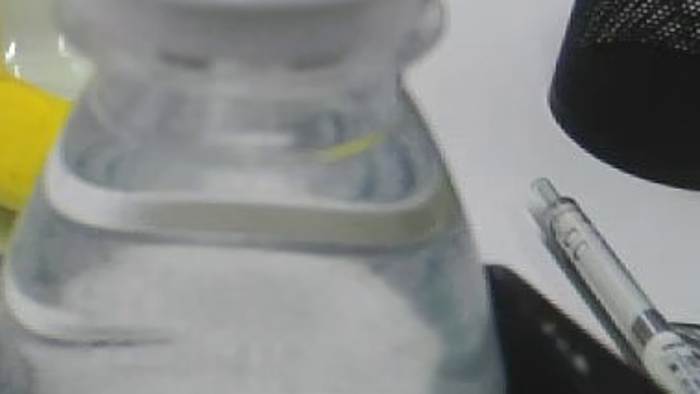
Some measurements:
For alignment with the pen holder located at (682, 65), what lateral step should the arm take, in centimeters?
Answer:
Should be 13.8 cm right.
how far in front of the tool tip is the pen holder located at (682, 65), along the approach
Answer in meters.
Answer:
0.163 m ahead.
